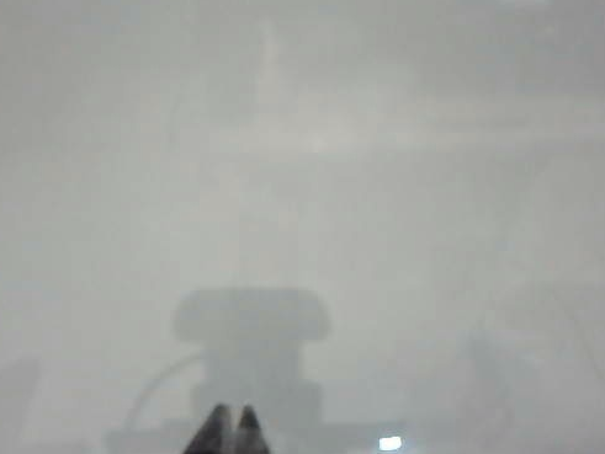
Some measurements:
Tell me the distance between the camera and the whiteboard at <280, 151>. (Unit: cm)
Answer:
25.4
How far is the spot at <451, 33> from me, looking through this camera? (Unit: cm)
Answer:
23.2
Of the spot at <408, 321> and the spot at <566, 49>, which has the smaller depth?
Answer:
spot at <566, 49>
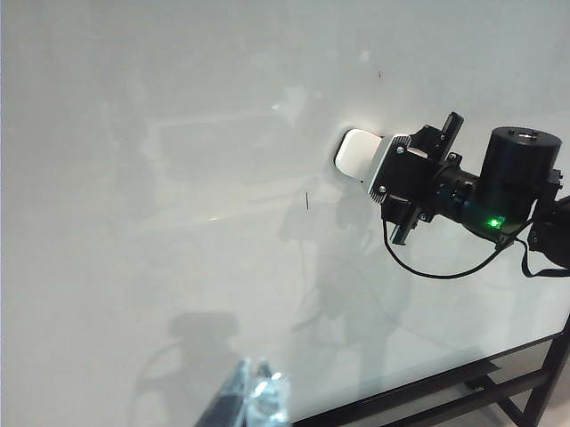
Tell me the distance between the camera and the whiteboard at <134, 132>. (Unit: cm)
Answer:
44.2
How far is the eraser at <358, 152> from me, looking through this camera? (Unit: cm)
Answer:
53.4
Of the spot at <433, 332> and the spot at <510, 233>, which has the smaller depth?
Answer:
spot at <510, 233>
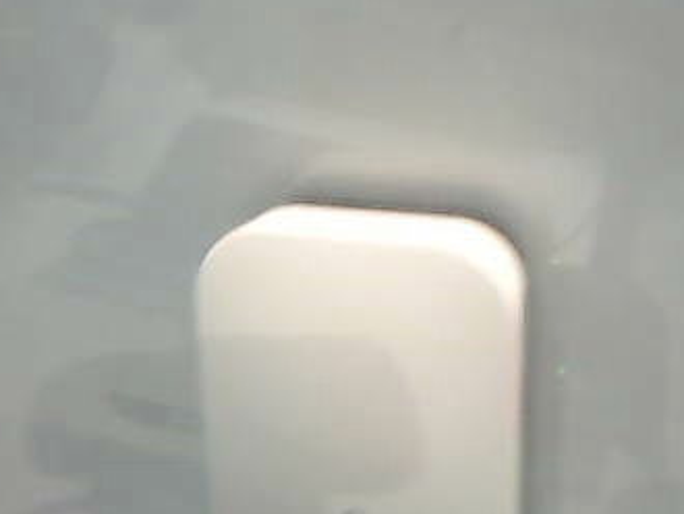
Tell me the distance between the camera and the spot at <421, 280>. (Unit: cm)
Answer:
16.6
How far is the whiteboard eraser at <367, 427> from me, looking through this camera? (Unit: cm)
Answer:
18.1
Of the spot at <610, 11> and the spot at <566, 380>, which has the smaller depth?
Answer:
spot at <610, 11>
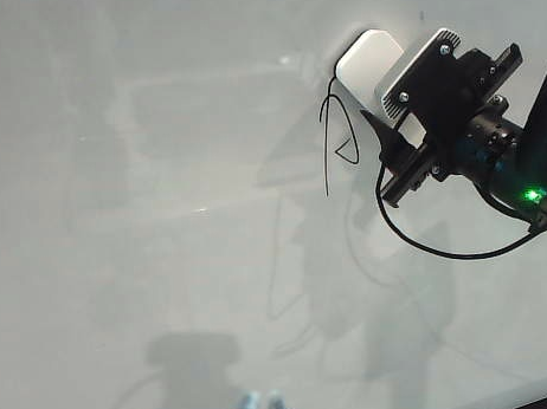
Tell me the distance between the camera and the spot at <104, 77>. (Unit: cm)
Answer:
44.9
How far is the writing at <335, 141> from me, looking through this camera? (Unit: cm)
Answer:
52.7
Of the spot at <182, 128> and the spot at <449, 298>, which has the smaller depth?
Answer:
spot at <182, 128>
